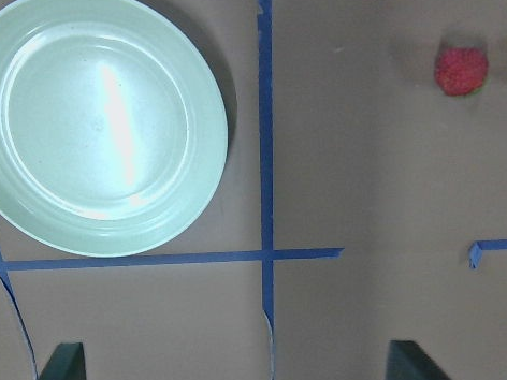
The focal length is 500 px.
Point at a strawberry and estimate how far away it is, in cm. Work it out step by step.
Position in the image: (461, 69)
Opposite edges: (461, 47), (461, 95)
Span in pixels = 95 − 47 = 48 px
True span ≈ 3.0 cm
Distance = focal length × true span ÷ span in pixels = 500 × 3.0 ÷ 48 = 31.2 cm
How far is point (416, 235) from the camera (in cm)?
40.9
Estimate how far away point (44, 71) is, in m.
0.36
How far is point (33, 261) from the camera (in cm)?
44.3
